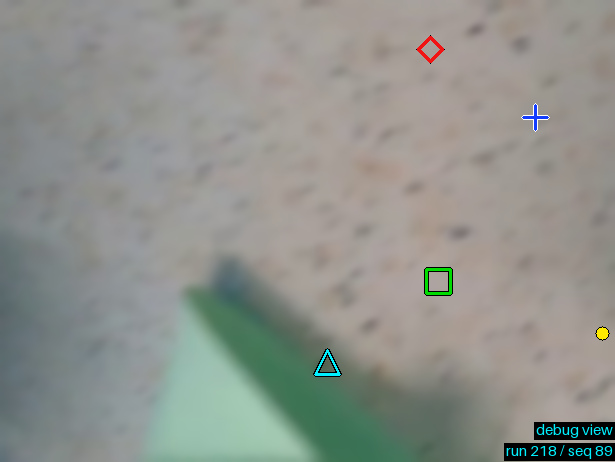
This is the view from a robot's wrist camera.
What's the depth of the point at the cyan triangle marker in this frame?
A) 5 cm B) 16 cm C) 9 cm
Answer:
B
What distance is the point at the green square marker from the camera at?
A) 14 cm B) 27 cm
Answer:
A
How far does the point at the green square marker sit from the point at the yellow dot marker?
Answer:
3 cm
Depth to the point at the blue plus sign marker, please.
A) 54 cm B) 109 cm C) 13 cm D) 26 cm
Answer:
C
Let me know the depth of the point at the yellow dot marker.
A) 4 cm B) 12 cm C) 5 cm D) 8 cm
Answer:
B
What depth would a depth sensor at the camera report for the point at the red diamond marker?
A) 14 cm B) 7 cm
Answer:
A
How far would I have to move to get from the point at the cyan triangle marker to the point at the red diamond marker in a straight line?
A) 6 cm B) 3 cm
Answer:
A
